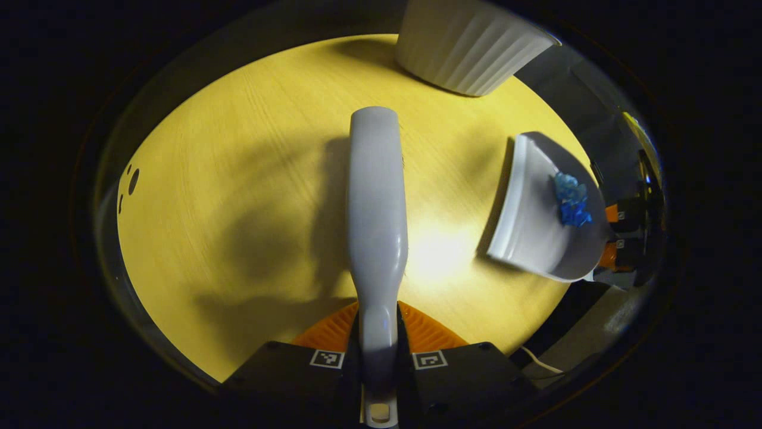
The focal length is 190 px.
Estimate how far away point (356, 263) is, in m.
0.096
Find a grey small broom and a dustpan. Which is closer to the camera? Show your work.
Grey small broom: at (376, 202), depth ~ 9.8 cm
Dustpan: at (533, 220), depth ~ 17.4 cm
Comparison: 9.8 < 17.4
Closer to the camera: grey small broom
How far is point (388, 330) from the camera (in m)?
0.084
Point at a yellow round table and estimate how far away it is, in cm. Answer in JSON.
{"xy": [238, 196], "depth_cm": 12.8}
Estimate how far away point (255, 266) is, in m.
0.125
